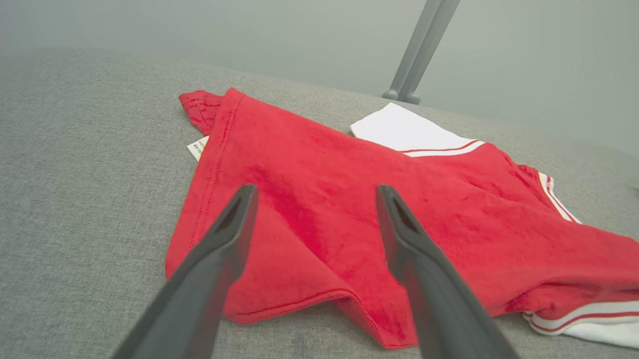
Depth estimate for the spot at pixel (319, 234), please. Answer in millimeters. No need to be exact. Tell me briefly. About 209 millimetres from the camera.
please estimate depth for the garment at (345, 211)
Answer in millimeters. No need to be exact. Tell me briefly. It's 228 millimetres away.
At what distance from the camera does the spot at pixel (65, 76) appear? Answer in millimeters. No need to be exact. Tell me briefly. The depth is 286 millimetres.
The spot at pixel (411, 269) and the spot at pixel (594, 296): which is further from the camera? Tell me briefly. Farther: the spot at pixel (594, 296)
Is the spot at pixel (76, 231) less than 100 millimetres from the camera? no
depth of the spot at pixel (253, 308)
Answer in millimeters. No need to be exact. Tell me briefly. Somewhere near 167 millimetres.
Guess how far the spot at pixel (246, 126) is from the lens. Answer in millimeters. No need to be exact. Tell me briefly. Estimated at 255 millimetres.
distance from the spot at pixel (411, 269) to the garment at (345, 211)? Answer in millimeters. No need to be exact. Tell me briefly. Just about 148 millimetres.
